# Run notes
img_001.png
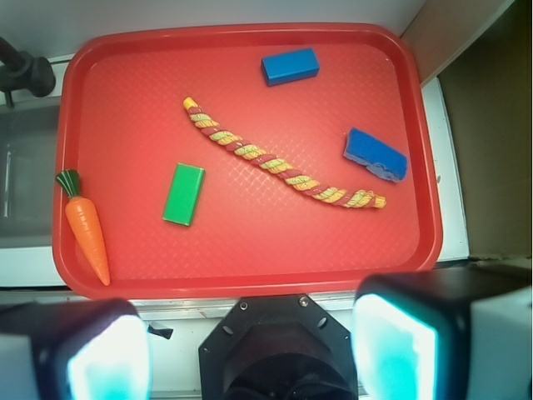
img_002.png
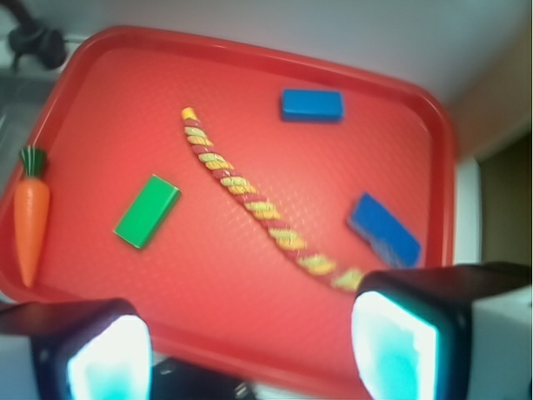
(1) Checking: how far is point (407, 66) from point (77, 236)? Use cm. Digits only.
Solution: 37.7
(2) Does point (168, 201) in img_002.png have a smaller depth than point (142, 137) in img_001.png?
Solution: Yes.
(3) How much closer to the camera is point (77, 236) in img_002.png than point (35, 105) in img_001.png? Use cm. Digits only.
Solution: 7.5
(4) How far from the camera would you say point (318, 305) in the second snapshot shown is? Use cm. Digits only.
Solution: 25.0
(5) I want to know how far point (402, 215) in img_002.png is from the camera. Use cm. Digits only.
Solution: 27.1
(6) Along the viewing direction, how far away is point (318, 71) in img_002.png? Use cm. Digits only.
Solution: 29.7
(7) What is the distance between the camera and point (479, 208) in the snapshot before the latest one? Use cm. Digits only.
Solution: 31.0
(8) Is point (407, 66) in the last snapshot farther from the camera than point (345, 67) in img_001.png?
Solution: No.
